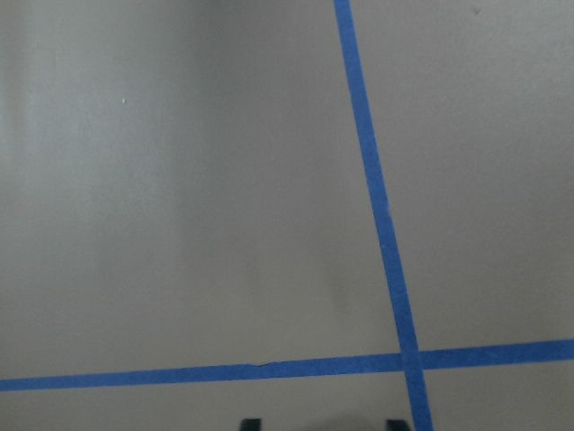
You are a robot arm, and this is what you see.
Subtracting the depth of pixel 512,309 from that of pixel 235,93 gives 82 mm.
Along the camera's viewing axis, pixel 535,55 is 222 mm out.
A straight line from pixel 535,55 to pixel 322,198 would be 140 mm long.
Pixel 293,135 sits 275 mm from the camera.
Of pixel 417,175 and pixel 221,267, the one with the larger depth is pixel 221,267.
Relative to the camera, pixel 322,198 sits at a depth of 263 mm.
